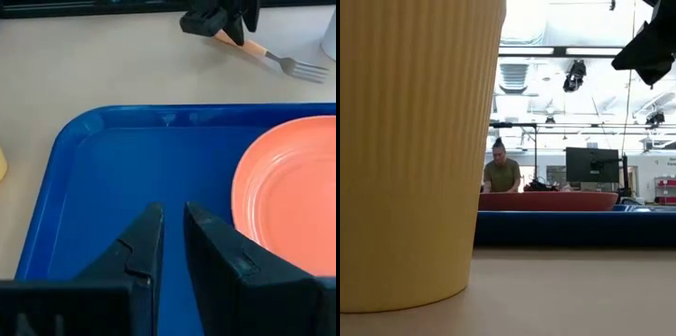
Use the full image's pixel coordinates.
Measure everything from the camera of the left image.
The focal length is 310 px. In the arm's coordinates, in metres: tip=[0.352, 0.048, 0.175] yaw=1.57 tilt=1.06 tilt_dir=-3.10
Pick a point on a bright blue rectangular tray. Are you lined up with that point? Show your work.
Bright blue rectangular tray: at (125, 160)
Going straight down, the gripper lands at: (181, 333)
Offset right in the image: about -0.054 m
Offset up in the image: about 0.180 m
Image right, in the arm's axes = (cos(yaw), sin(yaw)) = (cos(1.57), sin(1.57)) = (0.001, 1.000)
Image up, in the arm's axes = (-sin(yaw), cos(yaw)) = (-1.000, 0.001)
Move = offset right * image right + offset up * image up = -0.054 * (0.001, 1.000) + 0.180 * (-1.000, 0.001) = (-0.180, -0.054) m
Goal = tip + move = (0.352, 0.048) + (-0.180, -0.054) = (0.172, -0.006) m
Distance to move = sqrt((-0.180)^2 + (-0.054)^2) = 0.188 m
Lined up (within 0.02 m)? 0.188 >= 0.02, so no
